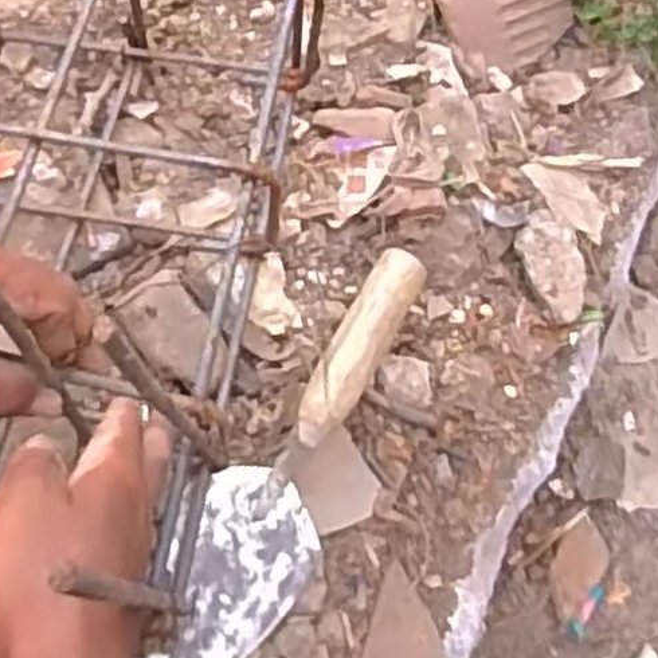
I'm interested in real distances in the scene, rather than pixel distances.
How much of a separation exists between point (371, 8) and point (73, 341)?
0.425 metres

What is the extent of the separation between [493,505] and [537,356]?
0.109m

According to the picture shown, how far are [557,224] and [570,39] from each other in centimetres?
19.5

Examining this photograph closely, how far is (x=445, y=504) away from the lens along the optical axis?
67.2cm

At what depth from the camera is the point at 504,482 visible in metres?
0.685

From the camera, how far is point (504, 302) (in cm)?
71.3

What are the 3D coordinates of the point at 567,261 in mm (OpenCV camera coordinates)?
(175, -53, 702)

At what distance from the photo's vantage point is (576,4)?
0.785 m

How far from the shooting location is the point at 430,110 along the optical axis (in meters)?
0.726

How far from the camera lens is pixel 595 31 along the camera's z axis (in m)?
0.797

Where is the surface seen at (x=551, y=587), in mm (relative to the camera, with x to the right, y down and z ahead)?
(165, 185, 755)

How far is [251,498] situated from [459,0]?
1.408 ft

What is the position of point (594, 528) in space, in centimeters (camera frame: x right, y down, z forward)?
(20.6, 14.9, 78.3)

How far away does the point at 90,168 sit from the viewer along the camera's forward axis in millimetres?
642

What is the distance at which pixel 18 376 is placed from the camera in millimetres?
432

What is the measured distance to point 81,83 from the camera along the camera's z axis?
670 mm

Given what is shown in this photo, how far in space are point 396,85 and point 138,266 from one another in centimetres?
24.6
